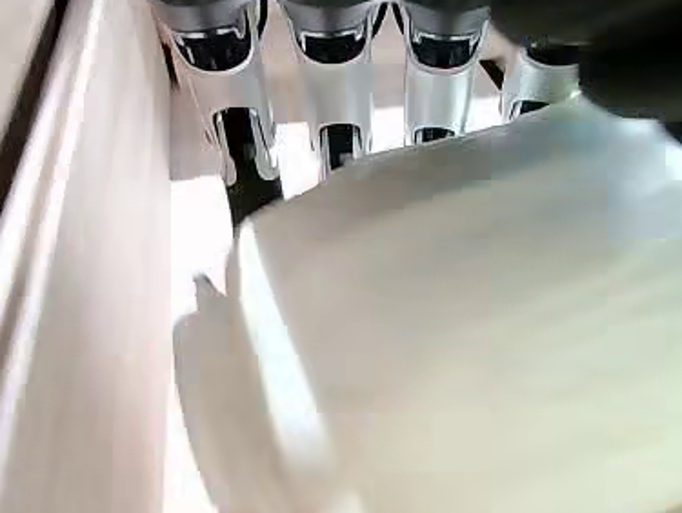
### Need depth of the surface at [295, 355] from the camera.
0.099 m

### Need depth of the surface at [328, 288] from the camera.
0.100 m

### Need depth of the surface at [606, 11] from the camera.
0.056 m

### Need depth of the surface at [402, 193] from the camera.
0.103 m

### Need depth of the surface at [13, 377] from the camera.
0.089 m

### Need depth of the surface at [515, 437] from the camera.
0.091 m

